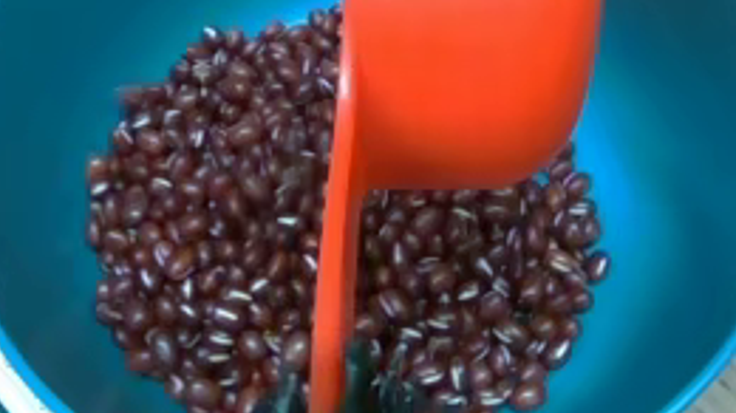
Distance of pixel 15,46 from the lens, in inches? The camera is 7.8 inches from pixel 15,46.
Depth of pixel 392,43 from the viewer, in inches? 3.9 inches.
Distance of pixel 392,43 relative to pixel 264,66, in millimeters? About 153 millimeters apart.
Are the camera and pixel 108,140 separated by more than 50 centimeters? No.
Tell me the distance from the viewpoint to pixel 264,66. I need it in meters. The depth is 0.248 meters.
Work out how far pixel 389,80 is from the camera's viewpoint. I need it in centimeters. Looks like 10.2 centimeters.
